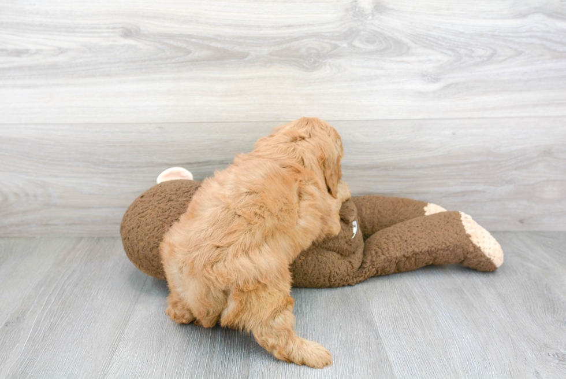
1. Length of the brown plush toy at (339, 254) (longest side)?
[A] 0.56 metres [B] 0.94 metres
[A] 0.56 metres
